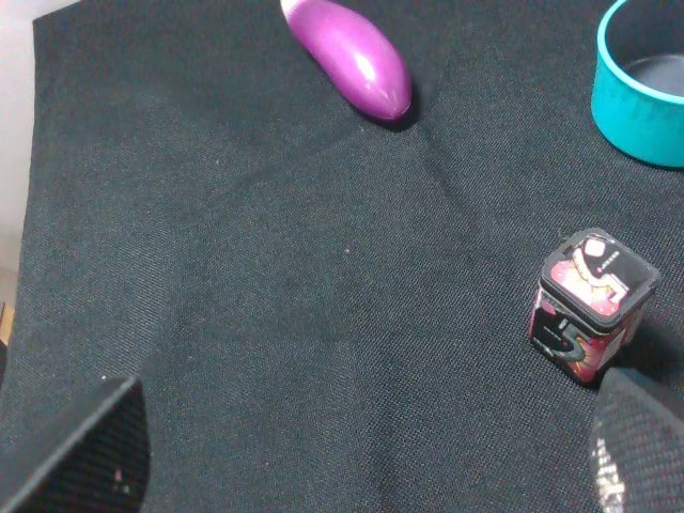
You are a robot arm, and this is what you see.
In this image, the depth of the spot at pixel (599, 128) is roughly 0.436 m.
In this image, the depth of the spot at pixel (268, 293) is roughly 0.411 m.
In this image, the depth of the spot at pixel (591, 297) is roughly 0.297 m.
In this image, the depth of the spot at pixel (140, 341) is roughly 0.406 m.
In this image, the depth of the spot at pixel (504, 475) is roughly 0.334 m.
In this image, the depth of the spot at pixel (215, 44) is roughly 0.549 m.
